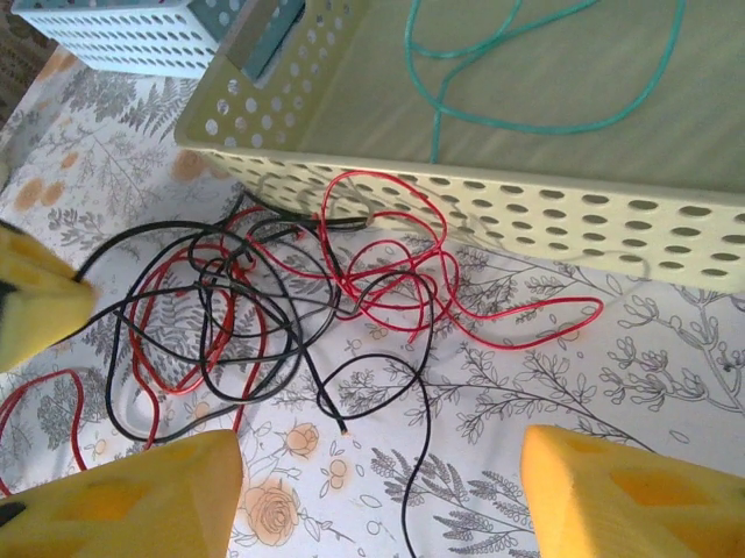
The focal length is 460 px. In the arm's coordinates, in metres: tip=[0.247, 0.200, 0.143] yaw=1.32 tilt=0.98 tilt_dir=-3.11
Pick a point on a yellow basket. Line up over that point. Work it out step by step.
Yellow basket: pixel (524, 209)
Going straight down, the gripper lands at: (491, 483)
Error right in the image ≈ 0.036 m
Error up in the image ≈ 0.097 m
Image right, in the arm's axes = (cos(yaw), sin(yaw)) = (cos(1.32), sin(1.32)) = (0.248, 0.969)
Image up, in the arm's axes = (-sin(yaw), cos(yaw)) = (-0.969, 0.248)
Move = error right × image right + error up × image up = 0.036 × (0.248, 0.969) + 0.097 × (-0.969, 0.248) = (-0.085, 0.059) m
New position = tip + move = (0.247, 0.200) + (-0.085, 0.059) = (0.162, 0.259) m
Length of the move = √((-0.085)² + 0.059²) = 0.103 m
Lined up before moving (within 0.02 m)? 0.103 ≥ 0.02, so no
